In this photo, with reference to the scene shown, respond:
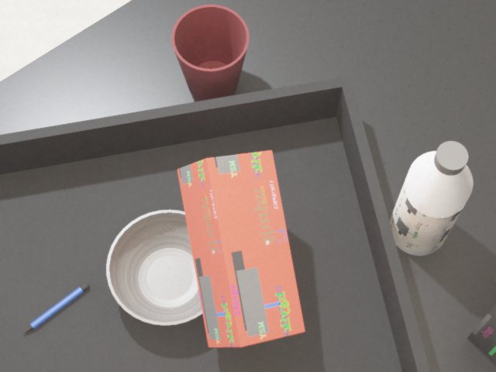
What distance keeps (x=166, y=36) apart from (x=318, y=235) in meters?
0.315

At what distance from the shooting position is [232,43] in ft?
3.675

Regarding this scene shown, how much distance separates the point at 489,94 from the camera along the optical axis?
45.34 inches

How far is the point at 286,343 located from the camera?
40.44 inches

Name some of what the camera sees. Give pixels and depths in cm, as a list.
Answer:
- bowl (155, 270): 105.4 cm
- cup (211, 49): 114.3 cm

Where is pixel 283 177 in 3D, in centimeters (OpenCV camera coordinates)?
(4.0, -0.9, 110.3)

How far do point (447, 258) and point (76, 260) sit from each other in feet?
1.342

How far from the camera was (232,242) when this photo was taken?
943 mm

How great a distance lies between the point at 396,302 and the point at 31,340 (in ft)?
1.265

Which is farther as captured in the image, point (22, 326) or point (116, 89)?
point (116, 89)

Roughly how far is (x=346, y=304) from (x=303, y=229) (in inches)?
3.82

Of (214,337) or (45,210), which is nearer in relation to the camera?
(214,337)

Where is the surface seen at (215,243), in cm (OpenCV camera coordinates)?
(-3.1, 5.7, 94.8)

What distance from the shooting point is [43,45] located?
6.890 ft

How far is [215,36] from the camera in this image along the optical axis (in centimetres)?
112.4

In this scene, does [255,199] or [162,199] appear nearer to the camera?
[255,199]

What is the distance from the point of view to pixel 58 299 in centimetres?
104.5

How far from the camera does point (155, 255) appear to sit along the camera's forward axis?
106.1cm
